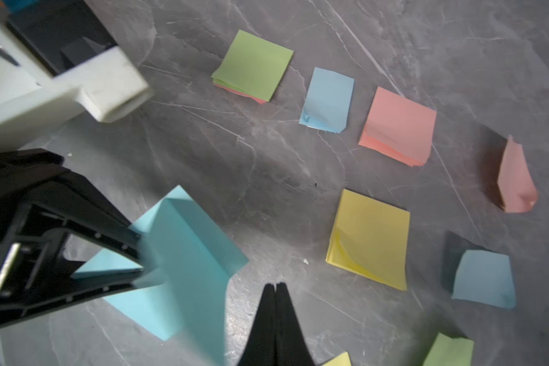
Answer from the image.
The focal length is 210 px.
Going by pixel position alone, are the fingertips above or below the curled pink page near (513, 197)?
The fingertips appear below the curled pink page near (513, 197) in the 2D image.
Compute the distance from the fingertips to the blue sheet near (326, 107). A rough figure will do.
About 20cm straight-line.
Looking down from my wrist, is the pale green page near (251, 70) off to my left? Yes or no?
yes
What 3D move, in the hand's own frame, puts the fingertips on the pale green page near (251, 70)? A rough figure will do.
Move the gripper 2cm to the left, 9cm up and 21cm forward.
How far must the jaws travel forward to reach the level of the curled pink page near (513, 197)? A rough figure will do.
About 14cm along the axis.
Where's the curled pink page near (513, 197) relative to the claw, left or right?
right
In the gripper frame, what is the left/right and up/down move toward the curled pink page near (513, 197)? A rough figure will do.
Move 27cm to the right and 3cm down.
